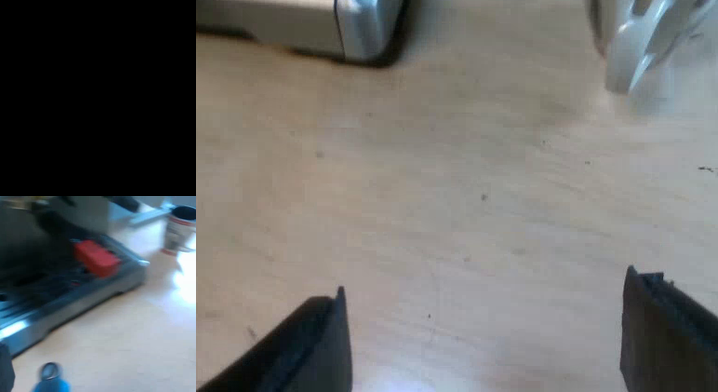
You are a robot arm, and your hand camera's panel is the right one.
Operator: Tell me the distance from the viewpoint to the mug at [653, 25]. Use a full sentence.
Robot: The distance from the camera to the mug at [653, 25] comes out to 10.6 inches.
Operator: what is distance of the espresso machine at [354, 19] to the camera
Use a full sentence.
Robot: In this image, the depth of the espresso machine at [354, 19] is roughly 13.2 inches.
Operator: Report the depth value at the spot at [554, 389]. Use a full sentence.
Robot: The camera is separated from the spot at [554, 389] by 11.2 inches.
